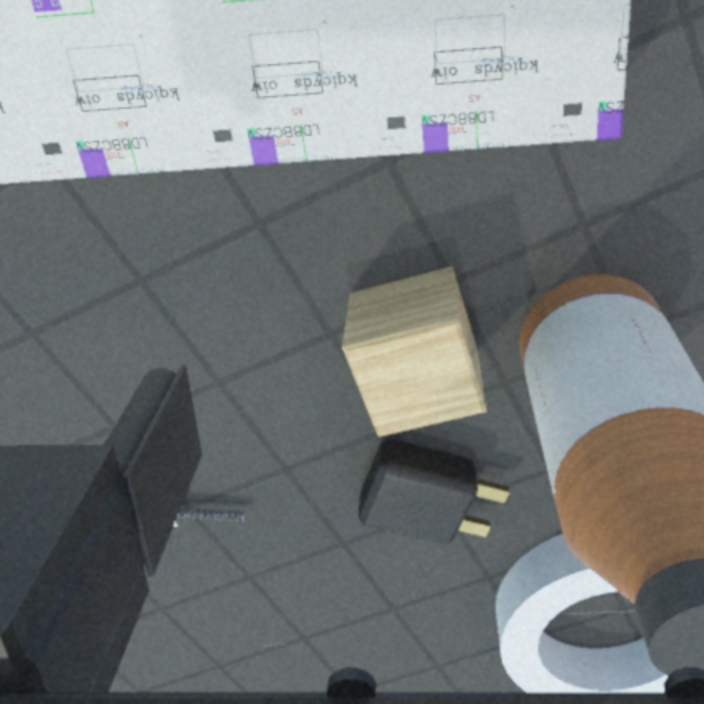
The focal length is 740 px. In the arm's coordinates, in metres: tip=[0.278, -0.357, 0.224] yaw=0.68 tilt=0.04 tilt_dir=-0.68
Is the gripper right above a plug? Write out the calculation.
Plug: pixel (424, 493)
Going straight down, the gripper lands at: (443, 162)
Offset right in the picture: about -0.007 m
Offset up in the picture: about -0.134 m
Picture right, in the arm's axes = (cos(yaw), sin(yaw)) = (cos(0.68), sin(0.68)) = (0.778, 0.629)
Picture up, in the arm's axes = (-sin(yaw), cos(yaw)) = (-0.629, 0.778)
Move = offset right * picture right + offset up * picture up = -0.007 * (0.778, 0.629) + (-0.134) * (-0.629, 0.778) = (0.079, -0.109) m
New position = tip + move = (0.278, -0.357) + (0.079, -0.109) = (0.357, -0.466) m
Length of the move = sqrt(0.079^2 + (-0.109)^2) = 0.135 m
Lined up (within 0.02 m)? 0.135 >= 0.02, so no
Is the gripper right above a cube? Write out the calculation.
Cube: pixel (413, 352)
Going straight down, the gripper lands at: (443, 162)
Offset right in the picture: about -0.012 m
Offset up in the picture: about -0.052 m
Picture right, in the arm's axes = (cos(yaw), sin(yaw)) = (cos(0.68), sin(0.68)) = (0.778, 0.629)
Picture up, in the arm's axes = (-sin(yaw), cos(yaw)) = (-0.629, 0.778)
Move = offset right * picture right + offset up * picture up = -0.012 * (0.778, 0.629) + (-0.052) * (-0.629, 0.778) = (0.023, -0.048) m
New position = tip + move = (0.278, -0.357) + (0.023, -0.048) = (0.301, -0.405) m
Length of the move = sqrt(0.023^2 + (-0.048)^2) = 0.053 m
Lined up (within 0.02 m)? 0.053 >= 0.02, so no
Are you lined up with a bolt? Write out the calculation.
Bolt: pixel (210, 514)
Going straight down, the gripper lands at: (443, 162)
Offset right in the picture: about -0.104 m
Offset up in the picture: about -0.160 m
Picture right, in the arm's axes = (cos(yaw), sin(yaw)) = (cos(0.68), sin(0.68)) = (0.778, 0.629)
Picture up, in the arm's axes = (-sin(yaw), cos(yaw)) = (-0.629, 0.778)
Move = offset right * picture right + offset up * picture up = -0.104 * (0.778, 0.629) + (-0.160) * (-0.629, 0.778) = (0.020, -0.190) m
New position = tip + move = (0.278, -0.357) + (0.020, -0.190) = (0.298, -0.547) m
Length of the move = sqrt(0.020^2 + (-0.190)^2) = 0.191 m
Lined up (within 0.02 m)? 0.191 >= 0.02, so no
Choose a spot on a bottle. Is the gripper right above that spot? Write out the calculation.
Bottle: pixel (647, 472)
Going straight down, the gripper lands at: (443, 162)
Offset right in the picture: about 0.051 m
Offset up in the picture: about -0.050 m
Picture right, in the arm's axes = (cos(yaw), sin(yaw)) = (cos(0.68), sin(0.68)) = (0.778, 0.629)
Picture up, in the arm's axes = (-sin(yaw), cos(yaw)) = (-0.629, 0.778)
Move = offset right * picture right + offset up * picture up = 0.051 * (0.778, 0.629) + (-0.050) * (-0.629, 0.778) = (0.071, -0.007) m
New position = tip + move = (0.278, -0.357) + (0.071, -0.007) = (0.349, -0.364) m
Length of the move = sqrt(0.071^2 + (-0.007)^2) = 0.071 m
Lined up (within 0.02 m)? 0.071 >= 0.02, so no
